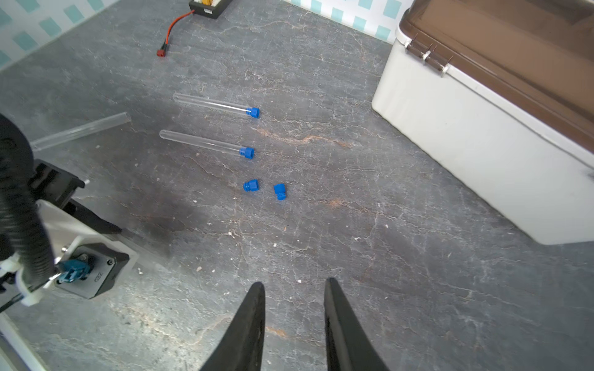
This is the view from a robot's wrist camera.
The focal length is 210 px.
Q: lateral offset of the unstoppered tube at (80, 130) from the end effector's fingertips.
0.354 m left or so.
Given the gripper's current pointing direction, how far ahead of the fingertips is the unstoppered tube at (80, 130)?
0.277 m from the fingertips.
